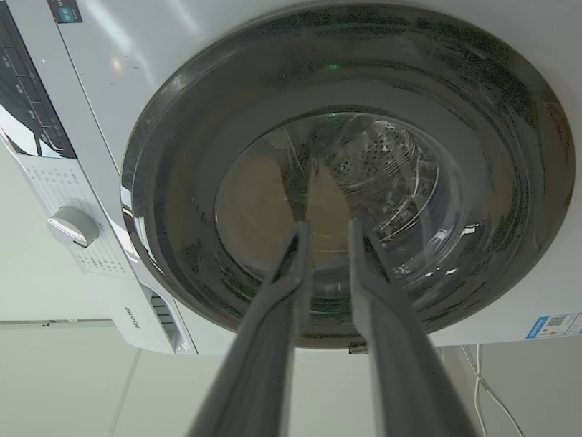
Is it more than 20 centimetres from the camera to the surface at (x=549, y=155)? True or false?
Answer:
true
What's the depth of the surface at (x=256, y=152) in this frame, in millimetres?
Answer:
Close to 404 millimetres.
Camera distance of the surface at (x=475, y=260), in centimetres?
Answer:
I'd say 44.1 centimetres.
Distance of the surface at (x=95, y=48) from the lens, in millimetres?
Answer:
It's roughly 354 millimetres from the lens.
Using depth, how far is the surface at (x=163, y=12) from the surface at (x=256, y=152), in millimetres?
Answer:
That's roughly 157 millimetres.
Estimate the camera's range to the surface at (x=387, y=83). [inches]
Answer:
The surface at (x=387, y=83) sits about 11.9 inches away.
